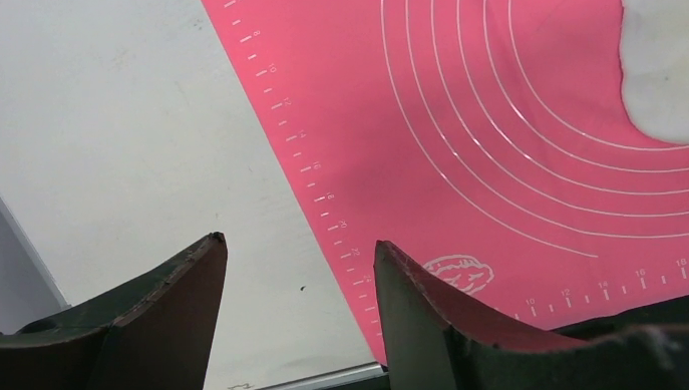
### How far apart are the surface at [631, 85] and the surface at [341, 299] in real space, point to point? Measure in m. Just the number.
0.191

### I'm trying to figure out if the surface at [652, 149] or the surface at [341, 299] is closer to the camera. Which?
surface at [652, 149]

### I'd like the distance from the camera to the surface at [640, 208]. Measure in m. Just the number.
0.234

### What's the depth to the surface at [639, 160]? Measure in m. Just the number.
0.227

### Distance of the surface at [244, 57] from the lens? Measure in m. Just the number.
0.234

